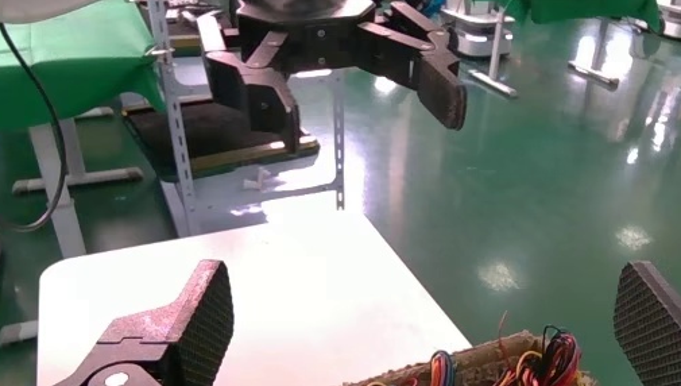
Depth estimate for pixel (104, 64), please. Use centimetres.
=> Roughly 140.4 centimetres.
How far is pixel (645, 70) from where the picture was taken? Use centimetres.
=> Roughly 400.0 centimetres.
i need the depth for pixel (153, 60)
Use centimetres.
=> Maybe 143.3 centimetres.
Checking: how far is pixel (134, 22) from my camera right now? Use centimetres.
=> About 164.0 centimetres.
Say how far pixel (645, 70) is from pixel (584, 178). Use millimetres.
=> Somewhere around 1803 millimetres.
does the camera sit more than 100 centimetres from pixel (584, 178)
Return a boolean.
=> True
